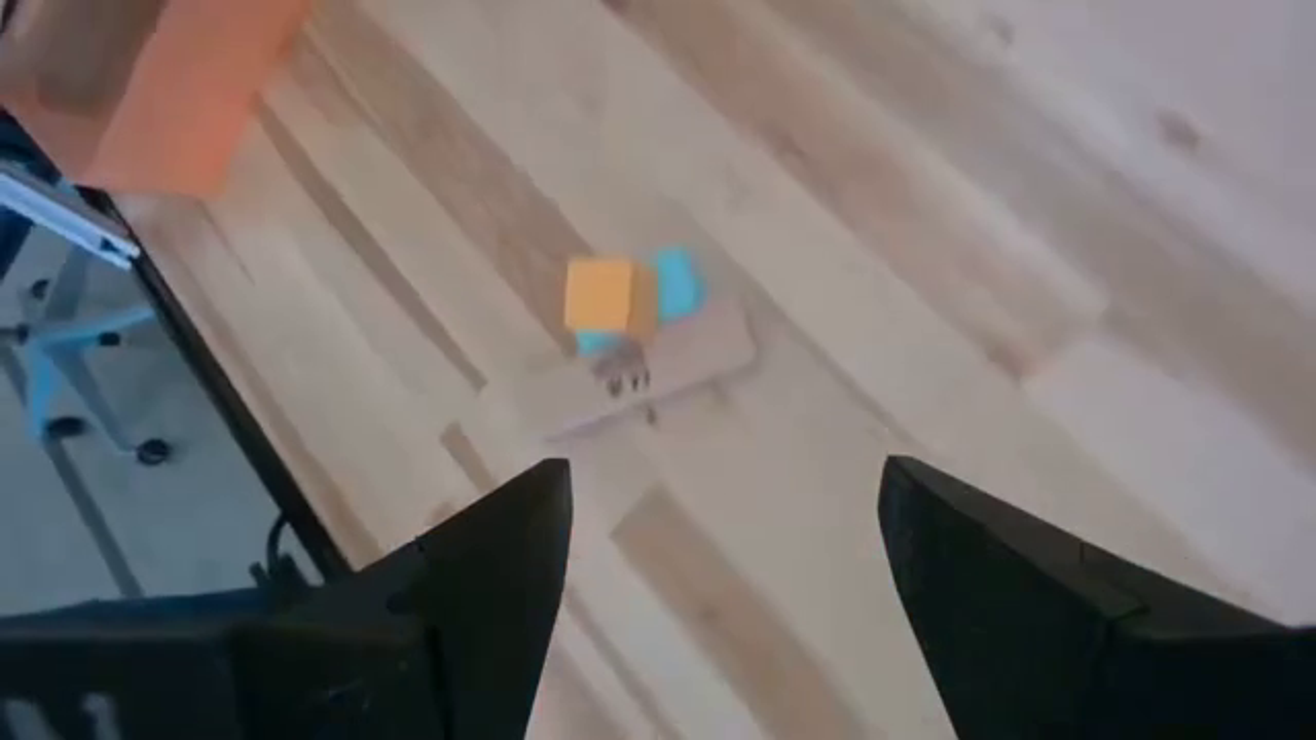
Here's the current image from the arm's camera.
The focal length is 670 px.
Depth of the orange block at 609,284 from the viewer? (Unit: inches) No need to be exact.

11 in

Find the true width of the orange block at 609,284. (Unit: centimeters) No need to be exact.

4 cm

